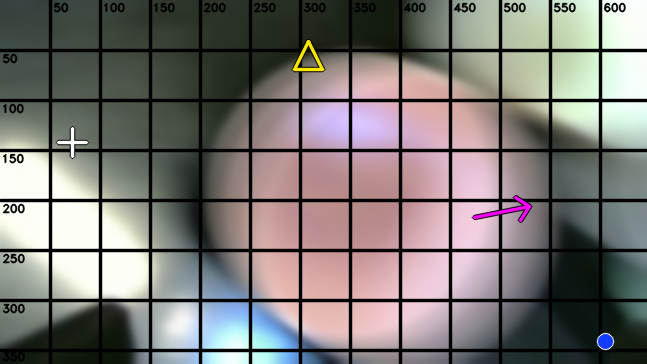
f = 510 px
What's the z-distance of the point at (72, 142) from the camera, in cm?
around 20.6 cm
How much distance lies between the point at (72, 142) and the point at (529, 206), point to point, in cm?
around 20.9 cm
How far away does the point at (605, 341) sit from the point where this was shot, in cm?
around 25.8 cm
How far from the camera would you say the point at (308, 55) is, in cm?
around 22.1 cm
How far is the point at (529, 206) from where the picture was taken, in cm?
around 24.5 cm
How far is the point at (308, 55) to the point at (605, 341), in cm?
around 21.2 cm
